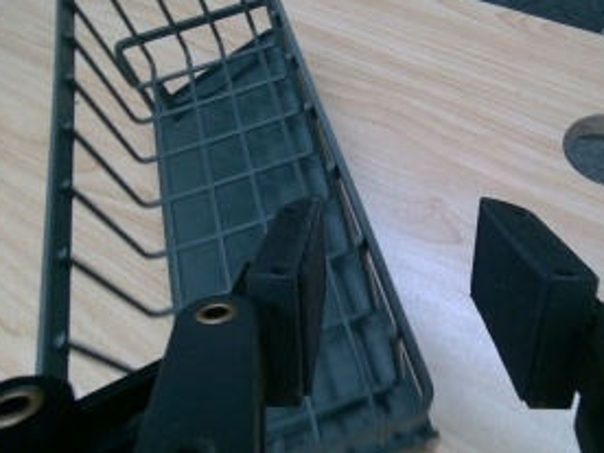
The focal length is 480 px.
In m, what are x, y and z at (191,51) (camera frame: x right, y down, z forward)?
(-0.077, -0.125, 0.349)

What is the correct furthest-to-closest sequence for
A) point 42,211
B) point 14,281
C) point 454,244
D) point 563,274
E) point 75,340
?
point 42,211, point 14,281, point 75,340, point 454,244, point 563,274

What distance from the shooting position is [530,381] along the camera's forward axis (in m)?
0.075

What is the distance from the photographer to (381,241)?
0.239 m

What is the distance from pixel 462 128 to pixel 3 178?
0.933 feet

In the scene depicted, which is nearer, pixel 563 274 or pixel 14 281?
pixel 563 274

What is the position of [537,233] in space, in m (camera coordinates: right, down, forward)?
(0.043, 0.001, 0.082)

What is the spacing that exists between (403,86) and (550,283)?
242mm

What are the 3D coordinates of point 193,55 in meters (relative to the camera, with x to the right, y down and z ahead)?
(-0.075, -0.121, 0.347)

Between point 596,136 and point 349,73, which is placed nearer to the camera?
point 596,136

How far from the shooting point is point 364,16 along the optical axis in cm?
32.9

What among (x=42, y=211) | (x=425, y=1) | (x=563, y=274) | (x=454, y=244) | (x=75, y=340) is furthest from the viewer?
(x=425, y=1)

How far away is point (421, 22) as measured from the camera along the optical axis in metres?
0.314

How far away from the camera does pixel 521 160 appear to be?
0.797 feet

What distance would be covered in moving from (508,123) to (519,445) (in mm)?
168

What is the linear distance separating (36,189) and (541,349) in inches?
12.30

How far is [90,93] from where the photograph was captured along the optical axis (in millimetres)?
348

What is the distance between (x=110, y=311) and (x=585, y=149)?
0.865ft

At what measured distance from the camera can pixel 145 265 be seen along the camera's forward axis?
0.266 m

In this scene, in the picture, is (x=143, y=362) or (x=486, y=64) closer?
(x=143, y=362)

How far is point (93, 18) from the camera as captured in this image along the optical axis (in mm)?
395

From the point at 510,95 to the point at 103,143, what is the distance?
254 mm

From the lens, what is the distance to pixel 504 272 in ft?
0.274
